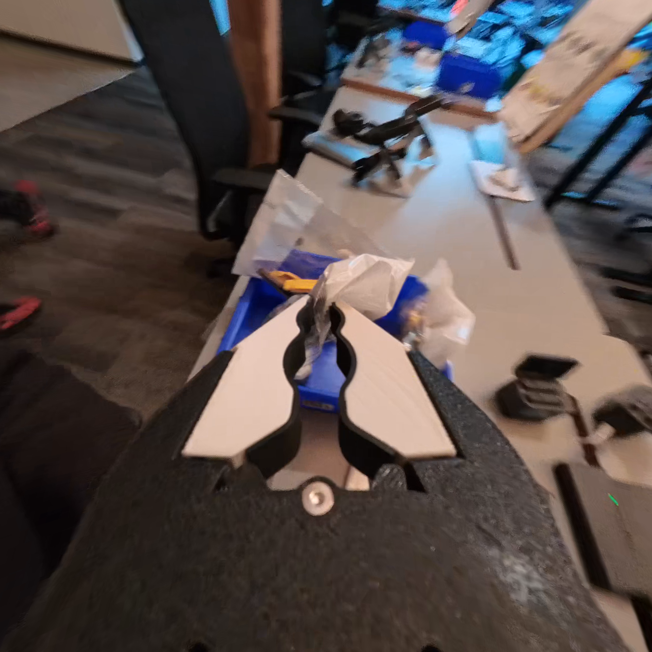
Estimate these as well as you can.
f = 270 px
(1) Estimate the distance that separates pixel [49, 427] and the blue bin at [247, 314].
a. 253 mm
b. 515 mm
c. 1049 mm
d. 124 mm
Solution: a
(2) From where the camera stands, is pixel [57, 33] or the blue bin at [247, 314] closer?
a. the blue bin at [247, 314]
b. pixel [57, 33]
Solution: a
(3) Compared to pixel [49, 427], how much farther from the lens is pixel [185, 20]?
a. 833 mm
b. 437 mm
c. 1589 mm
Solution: b
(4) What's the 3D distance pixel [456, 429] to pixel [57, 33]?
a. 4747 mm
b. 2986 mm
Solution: a
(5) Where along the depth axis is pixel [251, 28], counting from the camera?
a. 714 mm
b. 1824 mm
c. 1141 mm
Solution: c
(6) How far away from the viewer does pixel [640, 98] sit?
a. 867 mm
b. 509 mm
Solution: a
